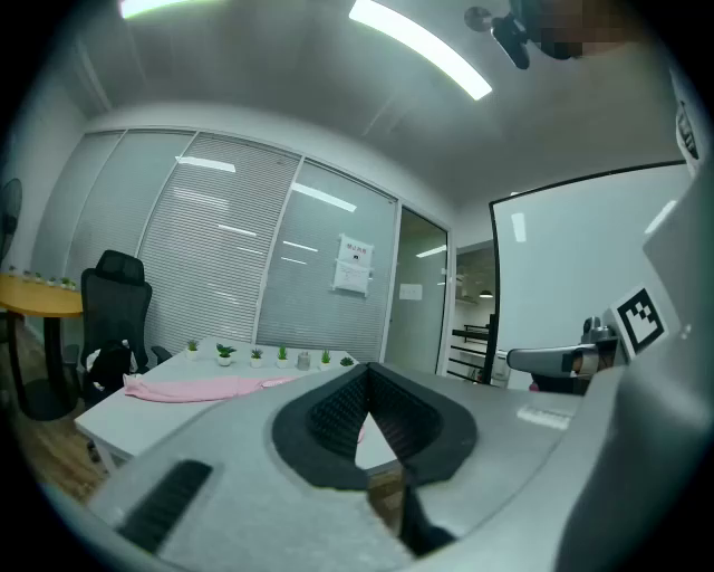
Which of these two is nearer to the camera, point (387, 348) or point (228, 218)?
point (228, 218)

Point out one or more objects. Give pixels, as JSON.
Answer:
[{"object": "shirt", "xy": [189, 387]}]

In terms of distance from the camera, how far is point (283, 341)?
3.827 feet

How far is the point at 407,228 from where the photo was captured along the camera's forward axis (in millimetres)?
1917

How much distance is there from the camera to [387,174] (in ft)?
5.797

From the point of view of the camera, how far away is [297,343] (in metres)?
1.210

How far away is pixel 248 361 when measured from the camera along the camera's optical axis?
28.26 inches

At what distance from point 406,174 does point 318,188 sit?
1227mm

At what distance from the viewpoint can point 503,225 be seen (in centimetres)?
65.4

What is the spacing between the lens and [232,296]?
101.7 cm

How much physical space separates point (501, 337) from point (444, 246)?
1.876 meters

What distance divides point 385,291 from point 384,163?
1.511m

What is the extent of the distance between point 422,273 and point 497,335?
1.436 m

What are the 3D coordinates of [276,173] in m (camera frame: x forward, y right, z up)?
(1.209, -0.745, 0.935)

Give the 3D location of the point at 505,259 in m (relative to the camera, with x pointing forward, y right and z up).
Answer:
(0.630, 0.653, 0.103)

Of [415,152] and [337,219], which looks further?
[415,152]

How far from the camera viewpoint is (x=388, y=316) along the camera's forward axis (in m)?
1.601
